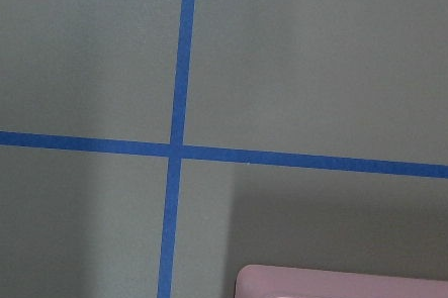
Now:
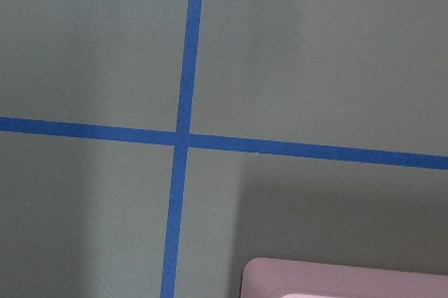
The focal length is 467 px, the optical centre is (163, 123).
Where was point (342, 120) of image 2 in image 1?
[329, 131]
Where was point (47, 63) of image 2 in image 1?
[45, 79]
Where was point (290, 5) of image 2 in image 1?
[278, 21]
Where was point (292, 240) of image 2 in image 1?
[284, 247]
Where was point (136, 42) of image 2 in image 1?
[130, 59]
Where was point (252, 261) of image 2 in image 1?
[244, 268]
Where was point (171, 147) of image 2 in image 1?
[165, 159]
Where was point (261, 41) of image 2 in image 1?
[250, 56]
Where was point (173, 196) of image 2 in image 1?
[168, 206]
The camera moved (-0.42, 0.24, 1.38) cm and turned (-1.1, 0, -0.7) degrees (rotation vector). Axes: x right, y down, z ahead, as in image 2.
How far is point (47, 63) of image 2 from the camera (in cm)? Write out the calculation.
Same point in image 1: (45, 79)
Lens distortion: small
Corrected for the turn = (45, 79) rotated by (1.1, 0, 0.7) degrees = (45, 68)
Parallax in y = 68 - 63 = 5 px, too small to triangulate
Depth: about 33.8 cm
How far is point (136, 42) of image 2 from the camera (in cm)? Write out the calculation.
Same point in image 1: (130, 59)
Lens distortion: small
Corrected for the turn = (130, 59) rotated by (1.1, 0, 0.7) degrees = (131, 49)
Parallax in y = 49 - 42 = 7 px, too small to triangulate
Depth: about 34.0 cm
